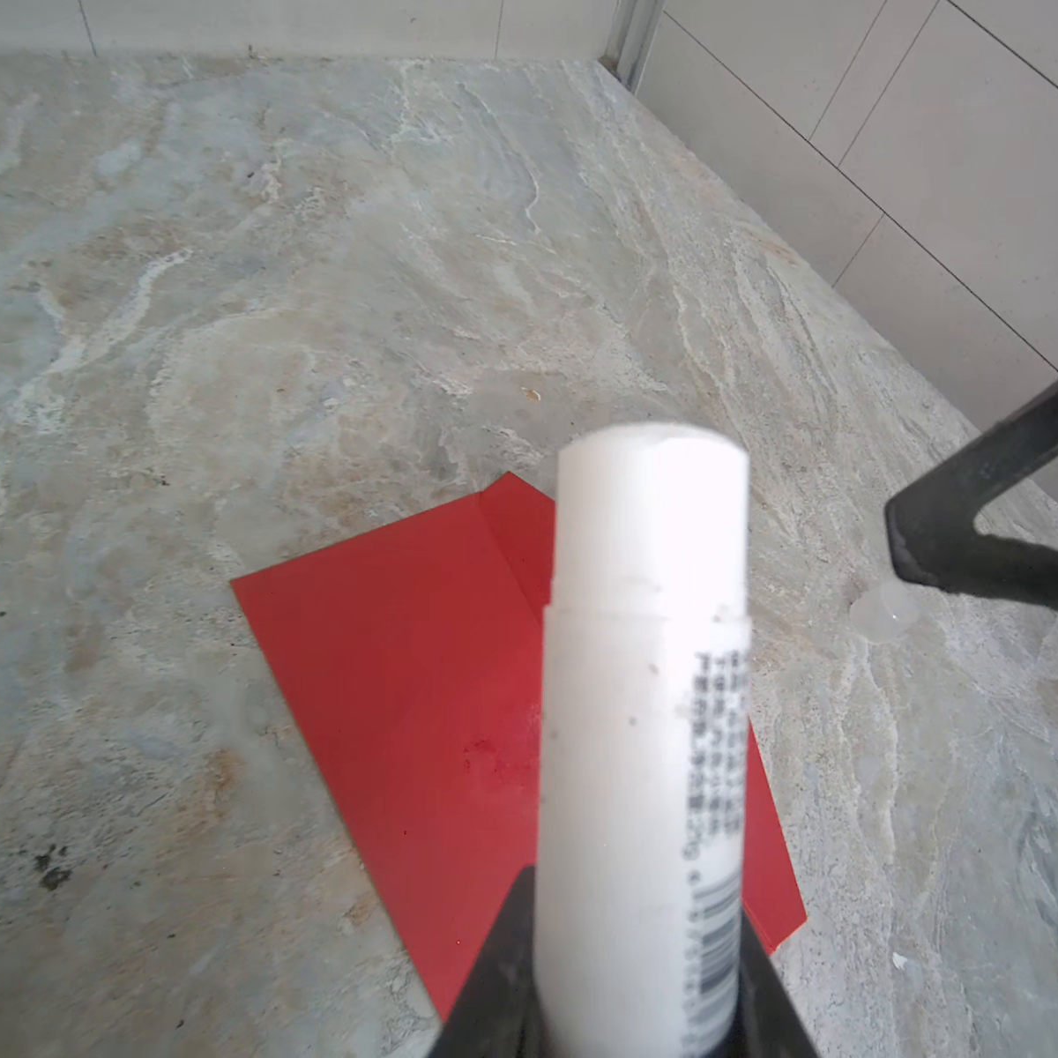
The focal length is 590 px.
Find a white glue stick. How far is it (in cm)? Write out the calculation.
Location: (648, 626)
Edges: (542, 739), (746, 744)
Size in the image = sqrt((746 - 542)^2 + (744 - 739)^2) = 204 px
Physical size ≈ 2.3 cm
Distance = focal length * physical size / size in the image = 590 * 2.3 / 204 = 6.7 cm
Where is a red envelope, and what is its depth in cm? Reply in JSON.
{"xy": [395, 626], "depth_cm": 23.9}
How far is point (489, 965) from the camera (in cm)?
7.3
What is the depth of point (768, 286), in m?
0.485
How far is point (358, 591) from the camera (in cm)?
24.1
